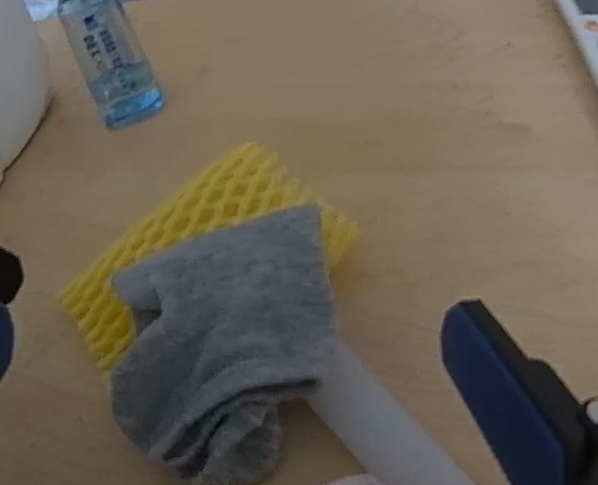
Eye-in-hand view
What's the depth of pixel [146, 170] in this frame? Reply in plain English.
Along the camera's viewing axis, pixel [146, 170] is 26.5 cm out.
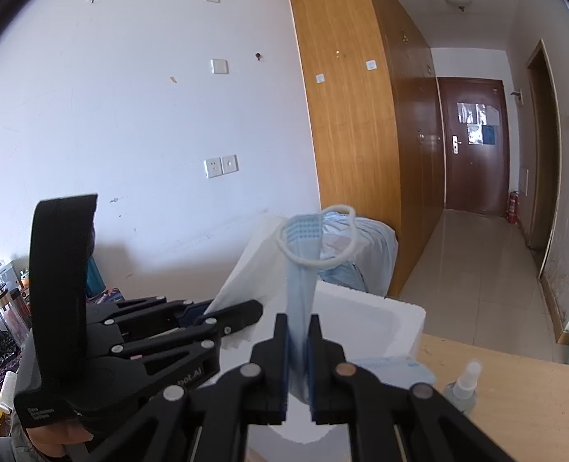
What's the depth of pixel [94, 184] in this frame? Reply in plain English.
Along the camera's viewing axis, pixel [94, 184] is 72.4 cm out.
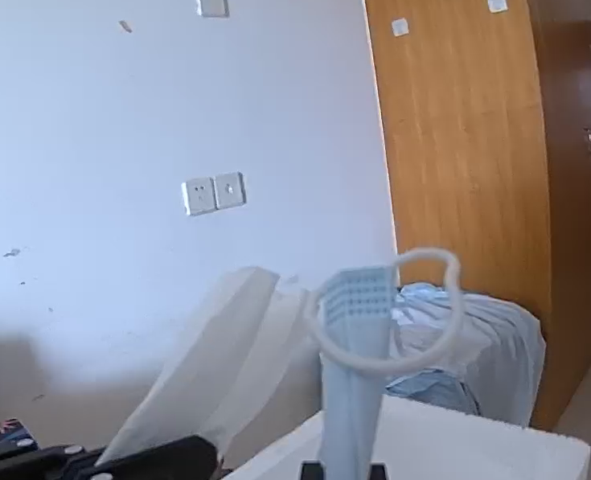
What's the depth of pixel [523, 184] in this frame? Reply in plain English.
Along the camera's viewing axis, pixel [523, 184] is 141.5 cm out.
